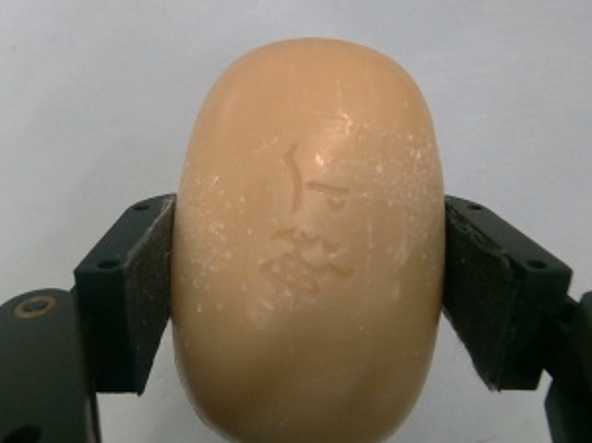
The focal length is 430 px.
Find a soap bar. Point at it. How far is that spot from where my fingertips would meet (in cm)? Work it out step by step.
Where the fingertips would meet: at (295, 217), depth ≈ 10.8 cm
Soap bar: at (308, 230), depth ≈ 7.8 cm
Ahead = object depth − fingertip depth = 7.8 − 10.8 = -3.0 cm
Right of the fingertips ≈ 0.1 cm
Down from the fingertips ≈ 0.4 cm
Total distance = √(ahead² + right² + down²) = √((-3.0)² + 0.1² + 0.4²) = 3.0 cm
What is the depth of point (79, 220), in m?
0.166
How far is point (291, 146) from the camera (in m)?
0.082
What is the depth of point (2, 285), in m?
0.164
